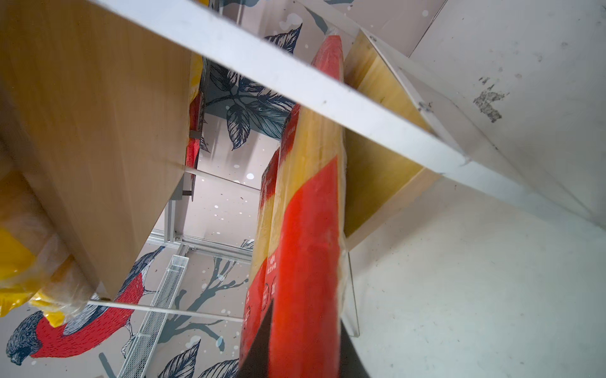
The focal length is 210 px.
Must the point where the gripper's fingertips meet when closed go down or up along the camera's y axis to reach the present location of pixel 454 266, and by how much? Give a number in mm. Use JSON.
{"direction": "down", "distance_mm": 31}

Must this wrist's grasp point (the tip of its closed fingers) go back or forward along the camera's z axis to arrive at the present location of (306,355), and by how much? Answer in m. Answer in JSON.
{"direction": "back", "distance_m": 0.038}

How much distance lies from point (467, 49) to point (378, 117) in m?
0.325

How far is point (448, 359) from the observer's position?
0.208 metres

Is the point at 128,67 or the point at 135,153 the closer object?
the point at 128,67

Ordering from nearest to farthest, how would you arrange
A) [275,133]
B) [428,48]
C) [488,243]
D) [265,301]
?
[265,301], [488,243], [428,48], [275,133]

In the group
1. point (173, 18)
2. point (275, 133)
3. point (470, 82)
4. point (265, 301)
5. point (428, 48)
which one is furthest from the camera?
point (275, 133)

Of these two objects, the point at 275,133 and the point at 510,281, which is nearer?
the point at 510,281

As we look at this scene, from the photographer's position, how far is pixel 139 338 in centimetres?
61.7

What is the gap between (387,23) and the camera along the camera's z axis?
40.9 cm

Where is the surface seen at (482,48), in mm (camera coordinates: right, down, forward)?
(228, -162, 268)

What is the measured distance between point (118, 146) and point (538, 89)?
367mm

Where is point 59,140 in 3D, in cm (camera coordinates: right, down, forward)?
(-12.0, -2.1, 10.5)

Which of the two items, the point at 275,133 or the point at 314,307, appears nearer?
the point at 314,307

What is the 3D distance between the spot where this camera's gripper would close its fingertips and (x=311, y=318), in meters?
0.037

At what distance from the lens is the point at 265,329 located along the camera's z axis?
0.073m

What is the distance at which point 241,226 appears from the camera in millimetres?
823

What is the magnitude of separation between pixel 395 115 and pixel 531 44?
27.0 centimetres

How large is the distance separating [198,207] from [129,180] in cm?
61.6

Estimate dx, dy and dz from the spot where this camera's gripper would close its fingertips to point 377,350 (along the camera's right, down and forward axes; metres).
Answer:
(0.102, 0.158, 0.192)

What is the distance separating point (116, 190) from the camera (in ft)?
0.560

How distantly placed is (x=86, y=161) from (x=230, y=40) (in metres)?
0.132

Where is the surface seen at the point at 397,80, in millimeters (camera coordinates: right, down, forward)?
(61, -63, 136)

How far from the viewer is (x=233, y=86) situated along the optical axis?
495mm

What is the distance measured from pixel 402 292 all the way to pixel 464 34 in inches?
13.67

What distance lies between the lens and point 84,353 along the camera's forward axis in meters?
0.581

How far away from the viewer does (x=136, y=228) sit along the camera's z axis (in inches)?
9.13
